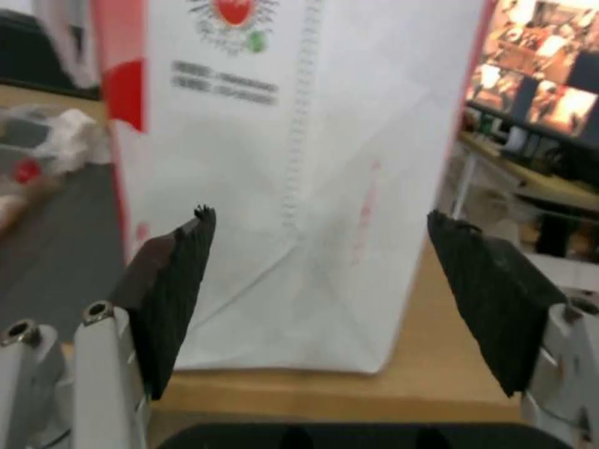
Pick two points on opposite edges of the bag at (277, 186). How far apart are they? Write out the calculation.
True span ~ 21.3 cm
Edges: (120, 186), (437, 186)
Apparent span = 437 - 120 = 317 px
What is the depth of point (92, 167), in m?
0.446
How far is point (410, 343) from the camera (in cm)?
32.3
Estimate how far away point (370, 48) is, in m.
0.183
